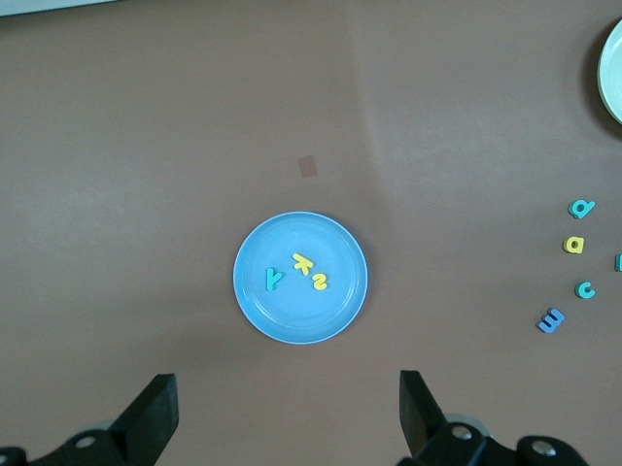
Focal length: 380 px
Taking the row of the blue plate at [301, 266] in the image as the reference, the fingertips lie below it.
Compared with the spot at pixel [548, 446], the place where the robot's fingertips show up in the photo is higher.
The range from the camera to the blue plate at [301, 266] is 0.568m.
